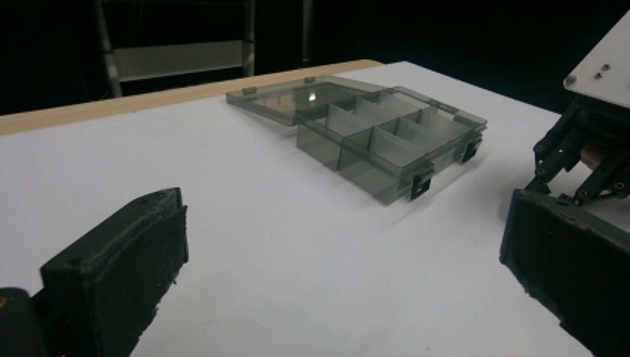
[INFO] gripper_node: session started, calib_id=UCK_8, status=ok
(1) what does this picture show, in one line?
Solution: A gripper's view of an open, see-through divided plastic case on a white table surface.
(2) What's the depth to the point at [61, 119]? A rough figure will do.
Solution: From the look of it, the point at [61, 119] is 363 mm from the camera.
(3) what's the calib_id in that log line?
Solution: The calib_id is UCK_8.
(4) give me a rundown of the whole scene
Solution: A translucent grey compartment case sits open on a white-covered table with a wooden edge. Two dark gripper fingers frame the view at the lower left and right, and part of another black mechanism with a white panel shows at the right. The background is mostly dark, with a pale metal-looking frame at the upper left.
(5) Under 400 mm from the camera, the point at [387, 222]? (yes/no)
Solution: yes
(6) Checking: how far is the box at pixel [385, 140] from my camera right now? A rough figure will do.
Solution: The scene depth at the box at pixel [385, 140] is 325 mm.
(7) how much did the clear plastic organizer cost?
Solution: Can't tell its price from the photo.
